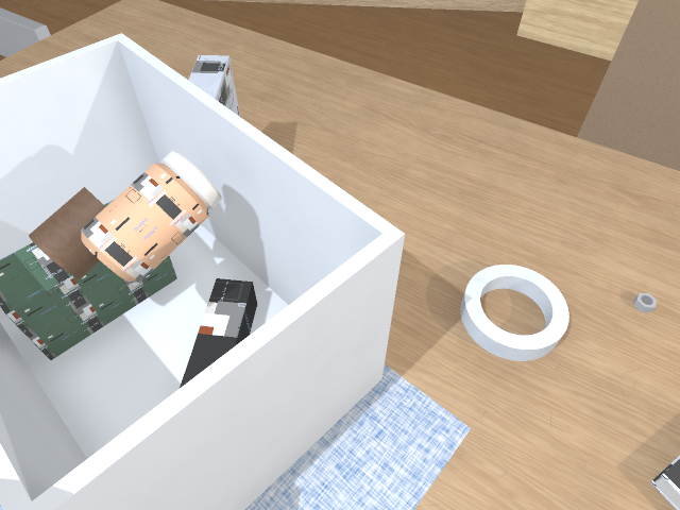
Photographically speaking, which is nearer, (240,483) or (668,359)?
(240,483)

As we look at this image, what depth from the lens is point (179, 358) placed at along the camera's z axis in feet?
1.699

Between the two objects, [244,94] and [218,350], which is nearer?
[218,350]

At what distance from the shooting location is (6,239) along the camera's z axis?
53.6 cm

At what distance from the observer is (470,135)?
76.3cm

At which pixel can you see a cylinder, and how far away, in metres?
(67, 234), 0.419 metres

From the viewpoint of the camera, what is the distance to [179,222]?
403 mm

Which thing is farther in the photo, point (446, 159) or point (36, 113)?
point (446, 159)

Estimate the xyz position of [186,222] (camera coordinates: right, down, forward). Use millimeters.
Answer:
(-125, -26, 408)

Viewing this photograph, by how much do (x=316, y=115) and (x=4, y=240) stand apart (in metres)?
0.459

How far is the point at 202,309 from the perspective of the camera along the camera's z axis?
556mm

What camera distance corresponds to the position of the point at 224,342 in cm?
48.1

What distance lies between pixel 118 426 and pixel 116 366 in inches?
2.58

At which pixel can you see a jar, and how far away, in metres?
(151, 218), 0.392 metres

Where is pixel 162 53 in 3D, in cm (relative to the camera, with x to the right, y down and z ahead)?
(-32.2, -36.5, 91.0)

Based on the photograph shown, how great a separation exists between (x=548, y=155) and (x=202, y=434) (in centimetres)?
63.7

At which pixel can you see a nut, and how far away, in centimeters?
(644,306), 55.5 centimeters

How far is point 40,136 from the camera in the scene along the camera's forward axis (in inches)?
19.69

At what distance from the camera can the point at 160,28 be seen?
0.970 m

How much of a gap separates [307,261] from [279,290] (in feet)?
0.362
